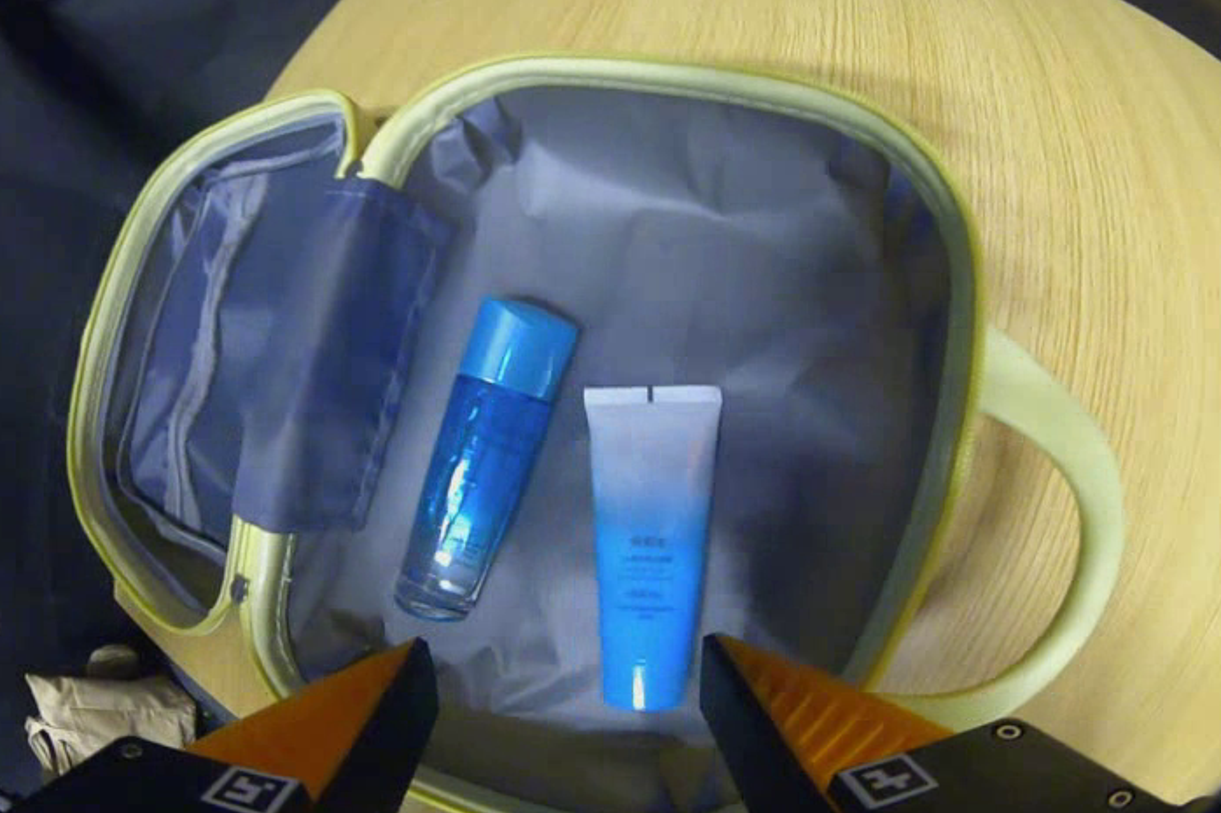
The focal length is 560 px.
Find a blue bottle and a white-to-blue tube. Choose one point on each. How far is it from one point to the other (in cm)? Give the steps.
Blue bottle: pixel (483, 460), depth ≈ 21.5 cm
White-to-blue tube: pixel (651, 539), depth ≈ 19.1 cm
Difference in the image plane ≈ 6.9 cm
Depth difference = 21.5 − 19.1 = 2.4 cm
Total distance = √(difference in the image plane² + depth difference²) = √(6.9² + 2.4²) = 7.3 cm
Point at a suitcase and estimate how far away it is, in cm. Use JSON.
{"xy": [688, 208], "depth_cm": 21.4}
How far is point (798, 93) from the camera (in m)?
0.144
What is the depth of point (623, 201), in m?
0.230
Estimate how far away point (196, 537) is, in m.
0.259
